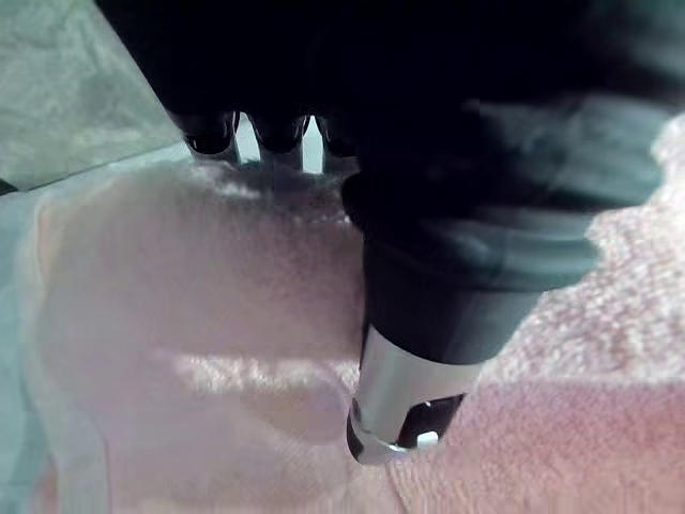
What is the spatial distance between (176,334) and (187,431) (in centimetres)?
4.7

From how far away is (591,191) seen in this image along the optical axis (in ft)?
0.209

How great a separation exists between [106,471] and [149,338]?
6.8 cm

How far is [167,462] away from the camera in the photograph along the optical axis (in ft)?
0.513

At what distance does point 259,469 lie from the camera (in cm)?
14.3

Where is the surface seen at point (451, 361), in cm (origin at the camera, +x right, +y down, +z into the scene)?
(2.5, 2.4, 8.1)

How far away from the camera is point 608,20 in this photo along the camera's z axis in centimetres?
4.6

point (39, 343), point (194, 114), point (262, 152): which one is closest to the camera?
point (194, 114)

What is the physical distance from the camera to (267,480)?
14.1 centimetres

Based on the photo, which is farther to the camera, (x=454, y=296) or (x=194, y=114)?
(x=194, y=114)

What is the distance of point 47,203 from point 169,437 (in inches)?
6.47

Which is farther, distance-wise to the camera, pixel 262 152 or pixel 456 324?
pixel 262 152

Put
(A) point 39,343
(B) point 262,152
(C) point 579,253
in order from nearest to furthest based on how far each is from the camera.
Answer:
(C) point 579,253, (B) point 262,152, (A) point 39,343

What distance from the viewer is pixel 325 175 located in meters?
0.137

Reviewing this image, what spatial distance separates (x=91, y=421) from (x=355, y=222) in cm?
19.2

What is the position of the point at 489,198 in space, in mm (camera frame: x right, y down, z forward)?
(27, -13, 63)

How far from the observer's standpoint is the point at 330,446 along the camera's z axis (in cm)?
13.6

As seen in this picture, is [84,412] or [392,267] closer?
[392,267]

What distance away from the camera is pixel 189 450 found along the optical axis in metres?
0.156

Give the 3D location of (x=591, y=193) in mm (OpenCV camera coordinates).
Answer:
(47, -15, 64)

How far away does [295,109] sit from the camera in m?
0.082

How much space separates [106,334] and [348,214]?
0.175 meters

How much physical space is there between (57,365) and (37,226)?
3.52 inches
